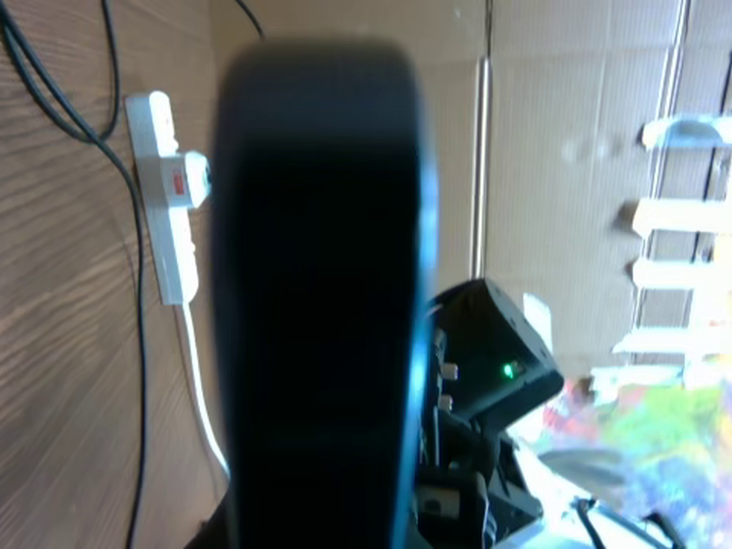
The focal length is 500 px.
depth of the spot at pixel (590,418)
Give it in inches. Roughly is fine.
44 inches
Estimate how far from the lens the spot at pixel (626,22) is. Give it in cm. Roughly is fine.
82 centimeters
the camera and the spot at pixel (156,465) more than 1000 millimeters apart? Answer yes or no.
no
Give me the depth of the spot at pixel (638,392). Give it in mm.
1089 millimeters
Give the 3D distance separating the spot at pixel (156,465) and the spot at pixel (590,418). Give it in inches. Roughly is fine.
38 inches
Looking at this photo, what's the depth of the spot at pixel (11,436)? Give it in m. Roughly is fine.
0.25 meters
